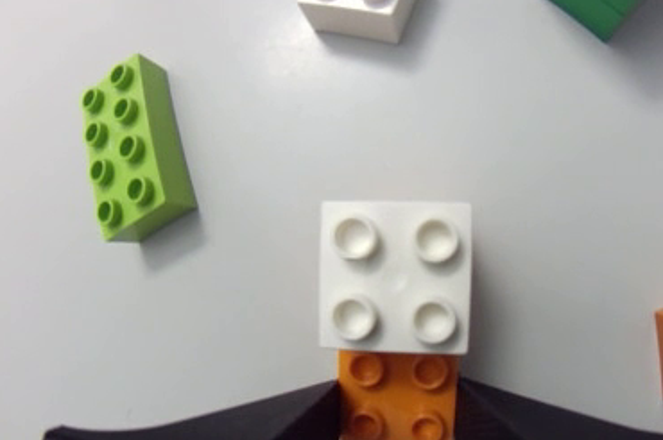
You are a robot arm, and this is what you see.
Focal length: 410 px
Out of the small green brick seen at (x=138, y=174) and the white square seen at (x=395, y=242), which one is the farther away?
That's the small green brick.

Does the white square seen at (x=395, y=242) fit in 0.5in of space side to side?
No

